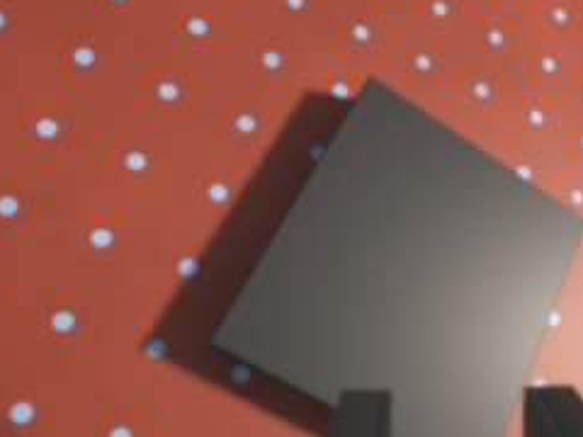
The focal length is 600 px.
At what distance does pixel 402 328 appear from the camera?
0.665 ft

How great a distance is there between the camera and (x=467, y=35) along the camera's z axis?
264 mm

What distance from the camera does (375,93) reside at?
0.732 feet

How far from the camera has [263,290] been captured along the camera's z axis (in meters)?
0.198

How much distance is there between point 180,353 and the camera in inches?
8.29

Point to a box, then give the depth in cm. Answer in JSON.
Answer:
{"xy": [406, 282], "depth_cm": 20.7}
